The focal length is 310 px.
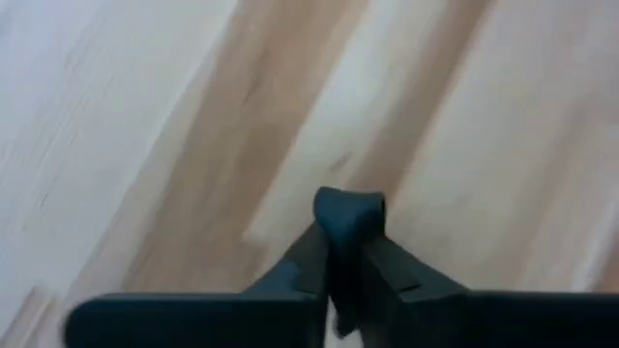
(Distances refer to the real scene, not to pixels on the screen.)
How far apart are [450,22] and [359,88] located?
0.153 ft

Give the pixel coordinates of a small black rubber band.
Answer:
(348, 211)

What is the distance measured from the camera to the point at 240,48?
0.116 meters

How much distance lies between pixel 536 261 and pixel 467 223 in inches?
1.31

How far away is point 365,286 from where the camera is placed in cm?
8.0

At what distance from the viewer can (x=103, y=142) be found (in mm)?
110

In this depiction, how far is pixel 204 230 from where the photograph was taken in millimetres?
113

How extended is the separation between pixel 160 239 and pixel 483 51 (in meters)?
0.144

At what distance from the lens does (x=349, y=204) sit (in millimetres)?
95

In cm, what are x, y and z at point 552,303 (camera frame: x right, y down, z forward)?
(2.7, 1.4, 3.5)

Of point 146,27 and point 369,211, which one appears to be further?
point 146,27

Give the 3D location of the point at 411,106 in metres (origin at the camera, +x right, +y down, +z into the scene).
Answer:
(0.039, -0.027, 0.122)

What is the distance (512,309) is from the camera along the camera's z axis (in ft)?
0.116

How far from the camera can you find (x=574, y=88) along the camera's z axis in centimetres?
12.9

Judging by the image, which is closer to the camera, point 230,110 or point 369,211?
point 369,211

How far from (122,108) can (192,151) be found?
0.095 ft

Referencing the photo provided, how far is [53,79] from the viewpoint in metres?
0.109

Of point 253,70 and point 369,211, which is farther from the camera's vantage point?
point 253,70
